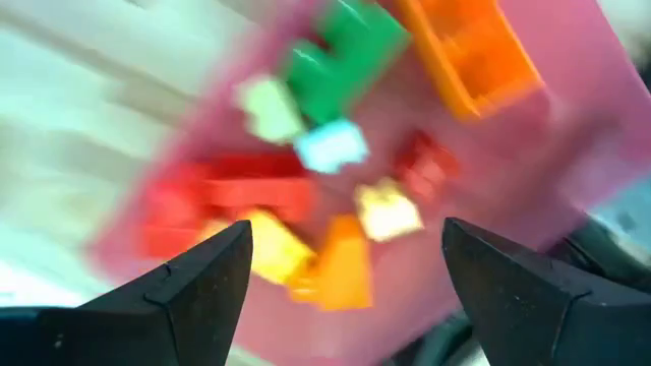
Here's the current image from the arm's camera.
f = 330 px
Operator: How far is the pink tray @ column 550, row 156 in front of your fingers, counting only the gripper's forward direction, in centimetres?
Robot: 12.5
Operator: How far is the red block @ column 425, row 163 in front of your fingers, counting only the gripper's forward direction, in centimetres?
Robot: 8.8
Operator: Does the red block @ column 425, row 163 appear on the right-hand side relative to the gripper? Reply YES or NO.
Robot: YES
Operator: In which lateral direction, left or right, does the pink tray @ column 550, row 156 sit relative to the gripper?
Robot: right
